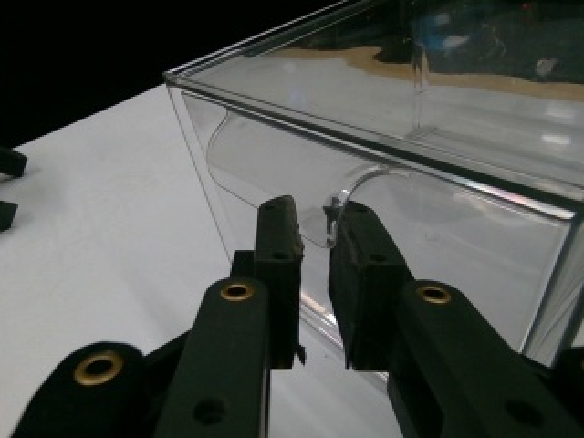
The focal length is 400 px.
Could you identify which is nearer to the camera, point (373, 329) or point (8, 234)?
point (373, 329)

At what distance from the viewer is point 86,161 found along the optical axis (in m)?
0.382

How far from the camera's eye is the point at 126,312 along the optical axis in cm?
21.6

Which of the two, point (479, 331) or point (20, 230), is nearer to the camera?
point (479, 331)

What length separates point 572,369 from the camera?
0.056 metres

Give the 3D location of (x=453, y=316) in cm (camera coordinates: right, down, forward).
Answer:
(2.6, 1.6, 6.5)

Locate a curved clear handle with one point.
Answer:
(354,179)

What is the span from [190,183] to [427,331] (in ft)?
0.904

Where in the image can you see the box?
(480, 137)

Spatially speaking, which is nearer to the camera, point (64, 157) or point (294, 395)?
point (294, 395)

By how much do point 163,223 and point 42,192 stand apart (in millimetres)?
151

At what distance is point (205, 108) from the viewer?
5.65 inches

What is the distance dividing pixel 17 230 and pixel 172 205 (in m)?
0.129

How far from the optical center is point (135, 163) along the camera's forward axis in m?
0.358

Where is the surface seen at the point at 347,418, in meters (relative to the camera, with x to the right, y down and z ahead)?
(0.022, 0.078, 0.155)

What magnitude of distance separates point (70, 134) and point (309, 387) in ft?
1.385

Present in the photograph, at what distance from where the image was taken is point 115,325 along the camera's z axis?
210 millimetres

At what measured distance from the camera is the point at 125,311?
0.715 feet

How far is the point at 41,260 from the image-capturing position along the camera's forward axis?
10.53 inches
